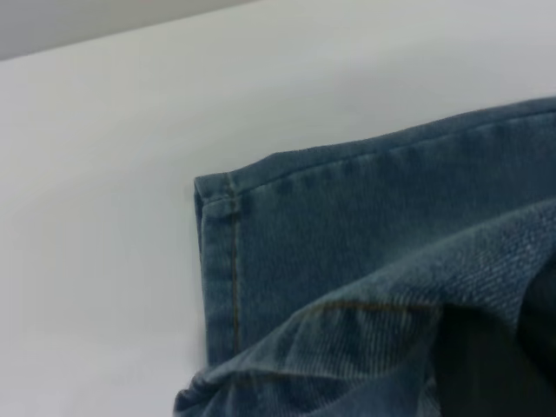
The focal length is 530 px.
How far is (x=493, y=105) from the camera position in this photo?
1.012ft

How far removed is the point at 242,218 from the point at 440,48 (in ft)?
0.532

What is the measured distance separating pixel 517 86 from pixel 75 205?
260 millimetres

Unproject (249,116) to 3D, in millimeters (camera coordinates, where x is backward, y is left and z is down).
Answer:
(-307, 20, -57)

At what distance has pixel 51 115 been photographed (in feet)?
1.006

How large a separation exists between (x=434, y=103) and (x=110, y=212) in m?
0.192

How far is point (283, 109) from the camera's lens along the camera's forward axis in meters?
0.309

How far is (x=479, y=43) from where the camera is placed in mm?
325

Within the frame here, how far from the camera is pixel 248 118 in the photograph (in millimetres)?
307

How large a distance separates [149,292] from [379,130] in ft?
0.505

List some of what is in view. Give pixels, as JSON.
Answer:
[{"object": "pants", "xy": [365, 261]}]

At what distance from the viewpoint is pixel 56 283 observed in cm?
27.5

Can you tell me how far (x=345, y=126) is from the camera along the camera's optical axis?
0.305 meters

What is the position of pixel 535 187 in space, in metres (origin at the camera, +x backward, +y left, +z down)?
(-0.286, -0.134, -0.015)

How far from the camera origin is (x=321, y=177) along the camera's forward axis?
0.286 meters
